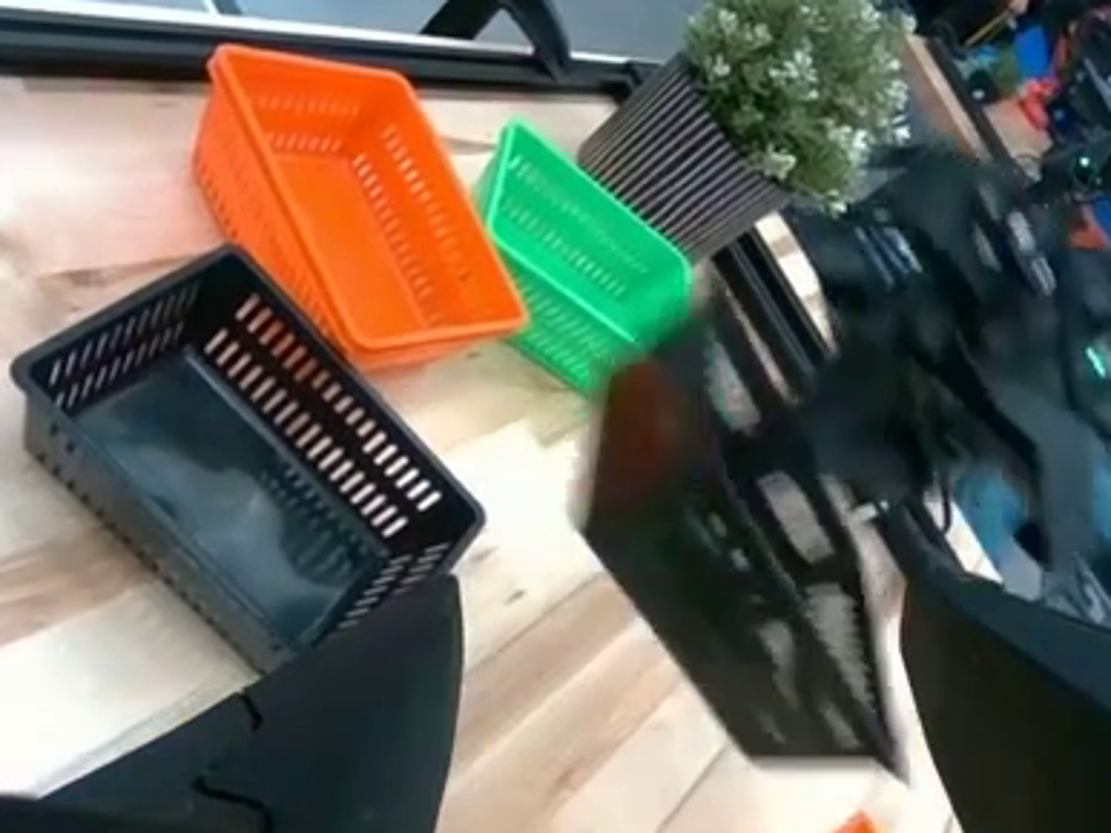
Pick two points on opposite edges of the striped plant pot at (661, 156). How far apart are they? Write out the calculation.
Actual size ≈ 12.7 cm
Opposite edges: (626, 105), (731, 242)
Size in the image = sqrt((731 - 626)^2 + (242 - 105)^2) = 173 px
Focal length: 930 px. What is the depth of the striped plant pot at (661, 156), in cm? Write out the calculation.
Distance from the camera = focal length * actual size / size in the image = 930 * 12.7 / 173 = 68.3 cm
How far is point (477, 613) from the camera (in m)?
0.46
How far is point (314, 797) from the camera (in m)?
0.07
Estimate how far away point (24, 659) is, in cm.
30.9
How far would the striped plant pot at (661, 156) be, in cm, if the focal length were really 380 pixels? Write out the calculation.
Distance from the camera = focal length * actual size / size in the image = 380 * 12.7 / 173 = 27.9 cm
